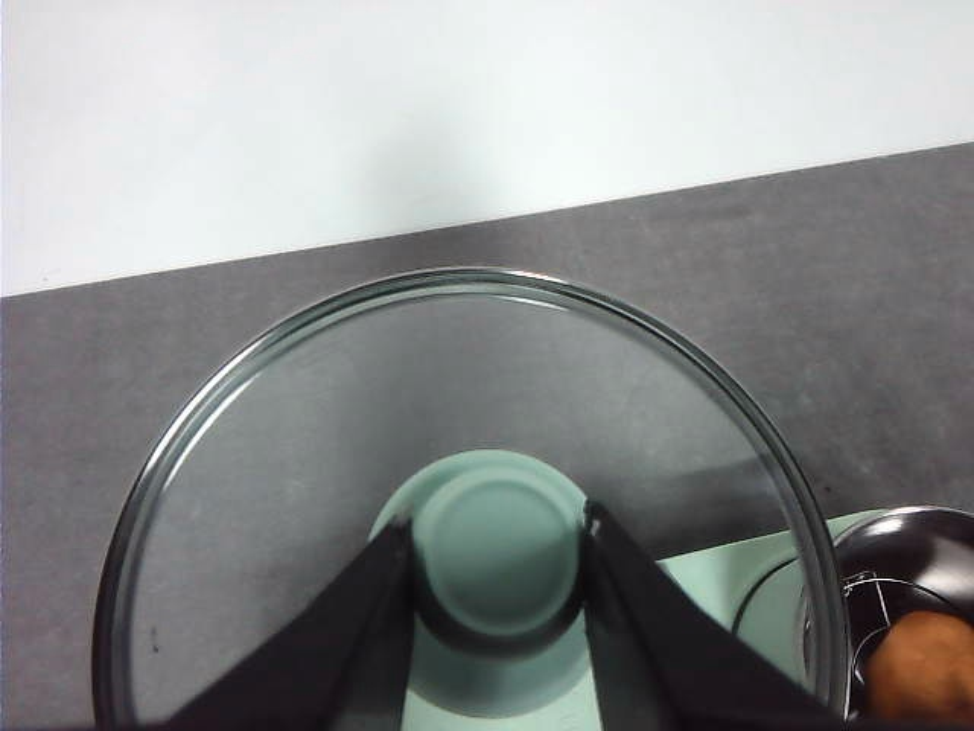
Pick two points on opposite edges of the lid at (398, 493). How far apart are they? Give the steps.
Actual span ≈ 15.0 cm
Edges: (130, 500), (805, 484)
Span in pixels = √((805 − 130)² + (500 − 484)²) = 675 px
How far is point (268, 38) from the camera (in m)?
0.42
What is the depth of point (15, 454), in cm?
48.0
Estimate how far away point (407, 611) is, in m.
0.11
